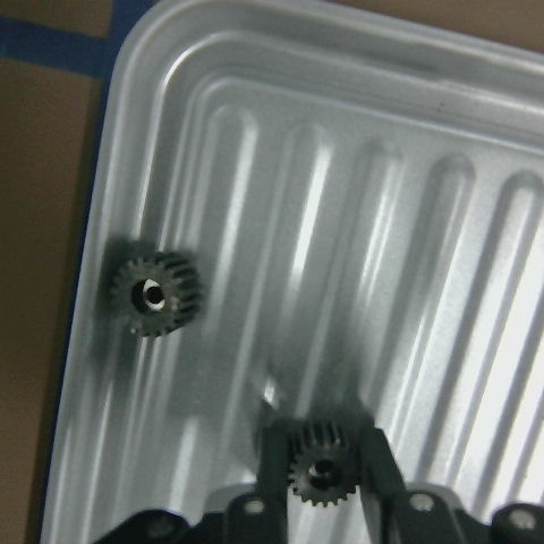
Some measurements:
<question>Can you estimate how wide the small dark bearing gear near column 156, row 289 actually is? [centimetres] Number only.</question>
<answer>2.2</answer>
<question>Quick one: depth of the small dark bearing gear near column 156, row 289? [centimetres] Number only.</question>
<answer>14.0</answer>
